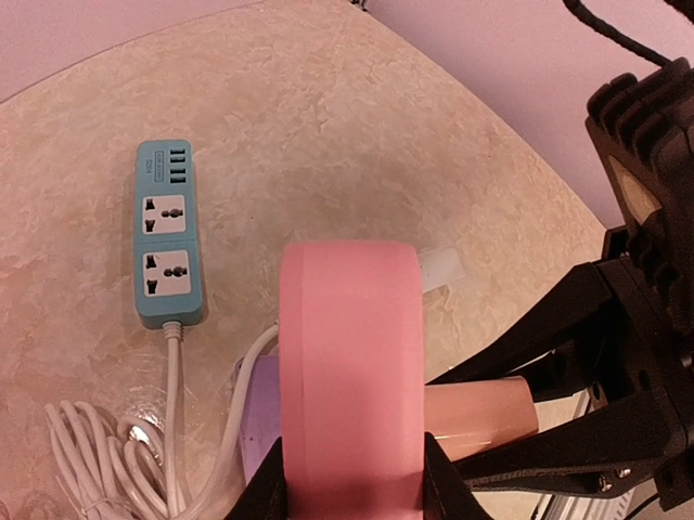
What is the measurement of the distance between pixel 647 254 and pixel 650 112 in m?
0.038

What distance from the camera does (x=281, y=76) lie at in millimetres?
433

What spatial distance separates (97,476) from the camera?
0.158 m

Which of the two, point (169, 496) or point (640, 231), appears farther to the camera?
point (169, 496)

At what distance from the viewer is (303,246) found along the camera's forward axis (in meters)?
0.083

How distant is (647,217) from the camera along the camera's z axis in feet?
0.198

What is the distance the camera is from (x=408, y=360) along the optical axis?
75 mm

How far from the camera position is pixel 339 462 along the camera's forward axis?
0.071m

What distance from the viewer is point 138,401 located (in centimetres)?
23.1

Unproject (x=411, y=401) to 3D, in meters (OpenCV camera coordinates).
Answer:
(0.013, 0.029, 0.074)

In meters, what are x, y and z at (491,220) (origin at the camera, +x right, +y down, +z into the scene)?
(0.176, -0.049, 0.447)

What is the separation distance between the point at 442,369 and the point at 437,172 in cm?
23.8

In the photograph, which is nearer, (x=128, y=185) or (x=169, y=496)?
(x=169, y=496)

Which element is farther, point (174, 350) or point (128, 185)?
point (128, 185)

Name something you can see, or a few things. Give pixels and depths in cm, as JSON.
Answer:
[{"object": "teal power strip", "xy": [168, 233], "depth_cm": 26.4}, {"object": "plug", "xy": [479, 416], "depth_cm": 10.5}]

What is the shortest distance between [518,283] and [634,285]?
1.088ft

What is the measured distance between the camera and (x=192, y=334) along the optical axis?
268 millimetres
